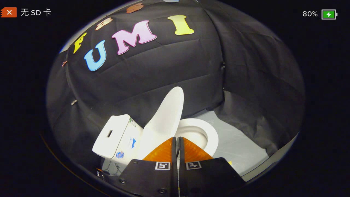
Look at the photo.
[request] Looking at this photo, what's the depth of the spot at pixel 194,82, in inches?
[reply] approx. 33.4 inches
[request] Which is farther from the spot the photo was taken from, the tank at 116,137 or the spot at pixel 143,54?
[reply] the spot at pixel 143,54
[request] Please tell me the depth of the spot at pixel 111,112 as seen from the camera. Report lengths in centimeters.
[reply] approx. 89.0 centimeters
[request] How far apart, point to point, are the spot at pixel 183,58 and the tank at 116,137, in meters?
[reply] approx. 0.836 meters
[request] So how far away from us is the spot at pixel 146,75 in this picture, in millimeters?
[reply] approx. 742 millimeters
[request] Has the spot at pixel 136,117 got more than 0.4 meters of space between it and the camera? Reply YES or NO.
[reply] YES
